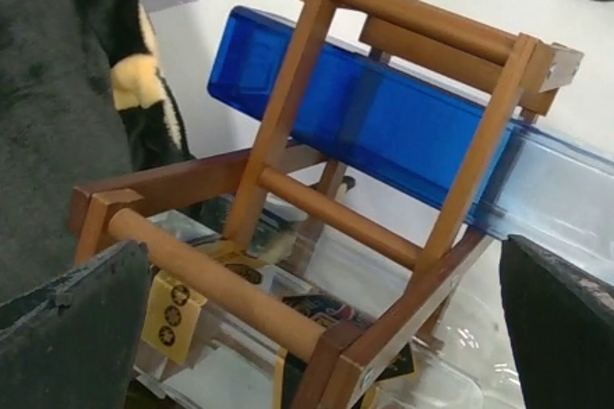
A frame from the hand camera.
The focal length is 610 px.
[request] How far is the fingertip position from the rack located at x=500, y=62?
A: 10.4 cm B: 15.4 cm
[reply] B
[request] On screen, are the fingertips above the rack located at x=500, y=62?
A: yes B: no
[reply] B
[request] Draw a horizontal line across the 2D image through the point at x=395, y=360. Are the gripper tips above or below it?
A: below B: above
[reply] B
